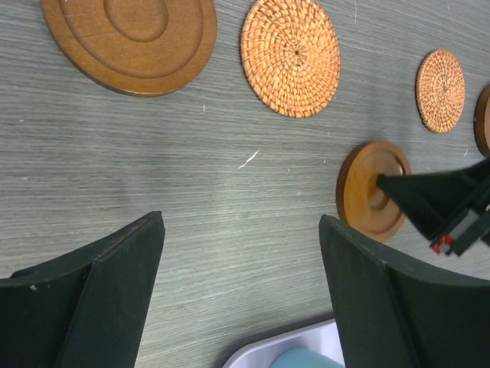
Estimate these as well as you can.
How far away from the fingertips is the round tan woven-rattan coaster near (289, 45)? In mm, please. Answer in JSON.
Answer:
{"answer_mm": 179}
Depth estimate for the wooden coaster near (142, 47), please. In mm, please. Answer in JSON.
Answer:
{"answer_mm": 198}
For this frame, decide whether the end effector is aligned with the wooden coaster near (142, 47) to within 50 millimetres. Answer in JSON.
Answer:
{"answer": false}
